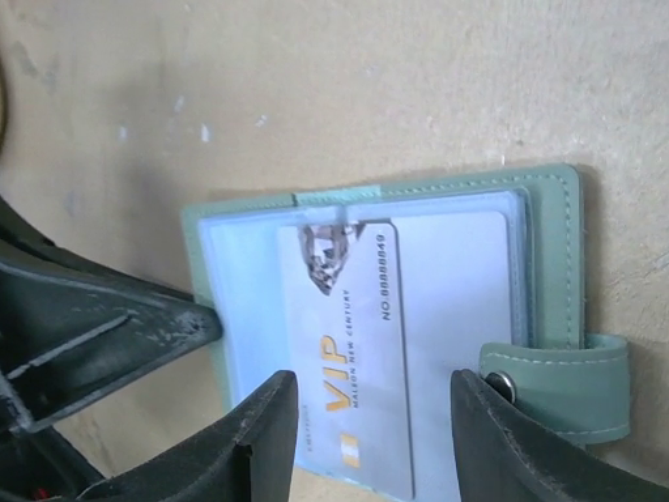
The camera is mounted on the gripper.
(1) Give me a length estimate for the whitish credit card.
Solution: 8.5 cm
